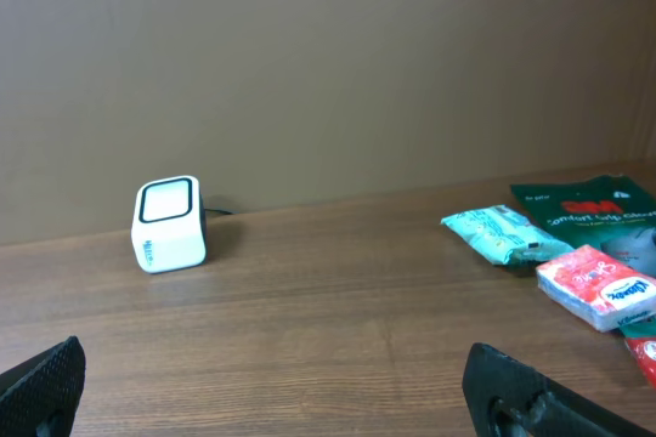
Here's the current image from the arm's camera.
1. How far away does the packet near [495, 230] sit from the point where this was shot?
The depth of the packet near [495, 230] is 16.5 inches.
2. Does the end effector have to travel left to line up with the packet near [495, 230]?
No.
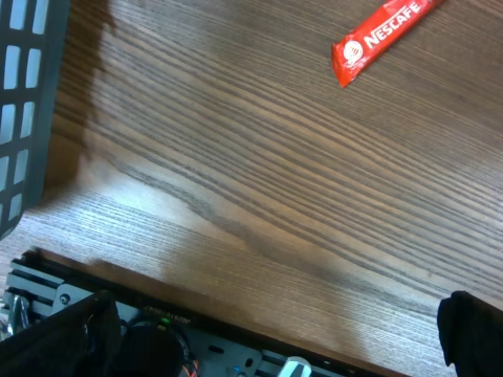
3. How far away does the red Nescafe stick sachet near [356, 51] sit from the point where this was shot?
The depth of the red Nescafe stick sachet near [356, 51] is 10.6 inches.
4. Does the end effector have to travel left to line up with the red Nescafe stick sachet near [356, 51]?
No.
